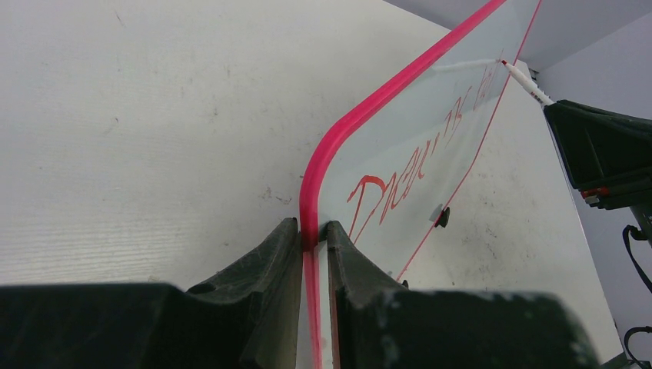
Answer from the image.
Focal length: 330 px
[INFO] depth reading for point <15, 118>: 0.272 m
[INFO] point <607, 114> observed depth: 0.288 m
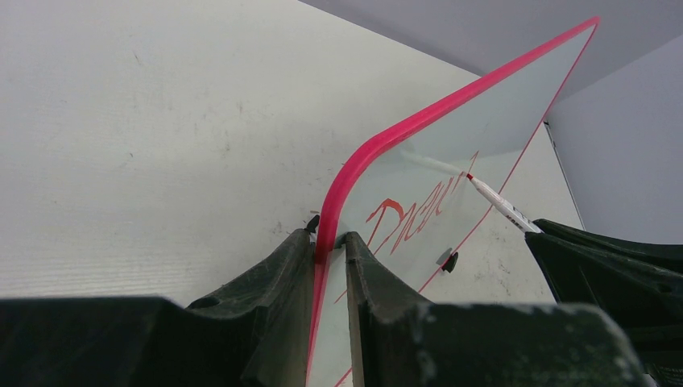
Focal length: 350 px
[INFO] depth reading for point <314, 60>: 0.520 m
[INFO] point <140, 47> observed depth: 0.381 m
